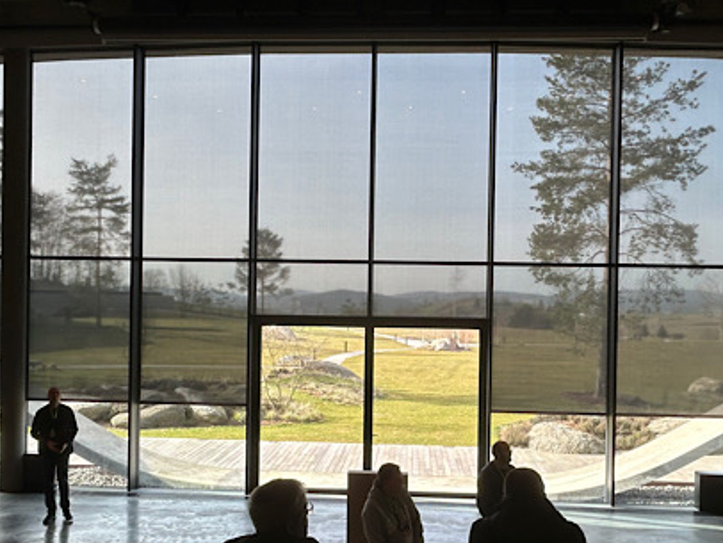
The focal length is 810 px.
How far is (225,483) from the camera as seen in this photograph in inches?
398

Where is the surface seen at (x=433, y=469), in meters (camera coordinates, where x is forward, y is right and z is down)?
(9.94, 0.90, 2.46)

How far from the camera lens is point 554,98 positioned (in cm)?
996

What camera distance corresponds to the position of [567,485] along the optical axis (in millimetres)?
9815

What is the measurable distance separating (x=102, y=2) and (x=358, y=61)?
308 cm

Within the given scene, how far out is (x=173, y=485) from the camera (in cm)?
1017

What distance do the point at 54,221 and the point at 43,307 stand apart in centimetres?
111

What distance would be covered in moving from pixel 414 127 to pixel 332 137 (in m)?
1.03

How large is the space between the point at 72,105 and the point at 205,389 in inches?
158

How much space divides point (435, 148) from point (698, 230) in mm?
3359

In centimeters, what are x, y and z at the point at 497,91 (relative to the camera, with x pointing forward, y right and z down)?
(999, 167, -220)

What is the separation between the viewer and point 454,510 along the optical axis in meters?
9.39

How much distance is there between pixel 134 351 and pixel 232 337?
1274 mm

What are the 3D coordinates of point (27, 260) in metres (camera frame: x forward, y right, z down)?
(10.34, -4.26, -0.13)

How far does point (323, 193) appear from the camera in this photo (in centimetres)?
1013

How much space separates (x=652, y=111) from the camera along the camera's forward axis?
32.4 feet

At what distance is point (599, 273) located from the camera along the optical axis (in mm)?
9833

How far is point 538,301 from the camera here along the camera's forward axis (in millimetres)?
9885
